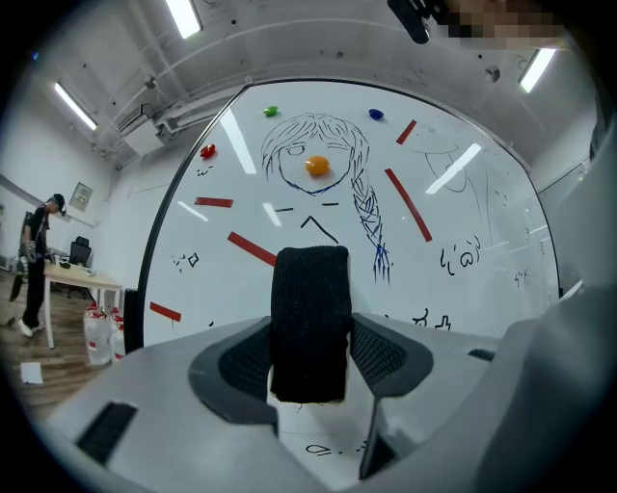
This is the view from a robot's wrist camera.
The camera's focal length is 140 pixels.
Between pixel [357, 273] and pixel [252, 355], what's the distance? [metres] 0.109 meters
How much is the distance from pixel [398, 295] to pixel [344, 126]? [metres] 0.255 meters
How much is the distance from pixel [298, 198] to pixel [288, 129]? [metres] 0.141 meters
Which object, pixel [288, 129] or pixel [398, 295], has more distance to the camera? pixel [288, 129]
